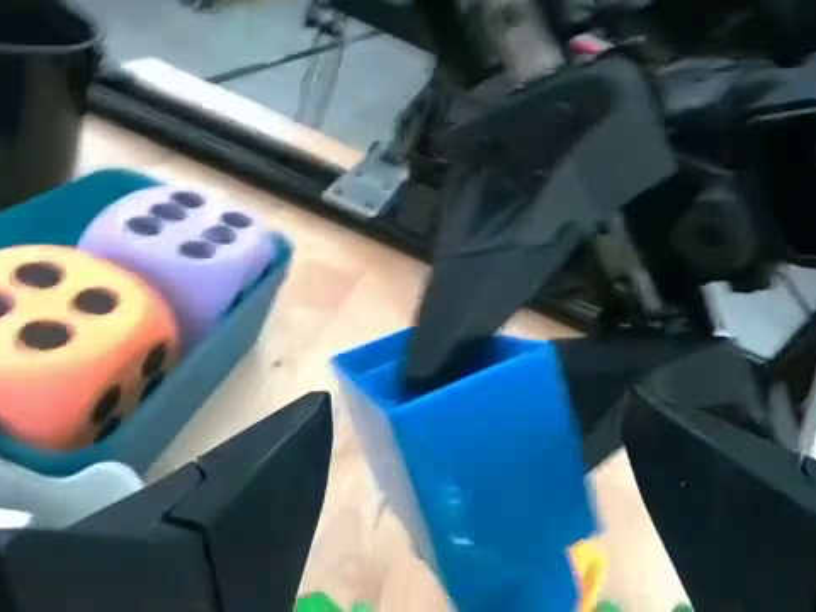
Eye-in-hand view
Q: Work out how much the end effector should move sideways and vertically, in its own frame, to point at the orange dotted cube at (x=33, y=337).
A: Left: 0.153 m; down: 0.021 m.
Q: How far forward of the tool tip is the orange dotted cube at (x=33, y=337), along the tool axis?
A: 0.087 m.
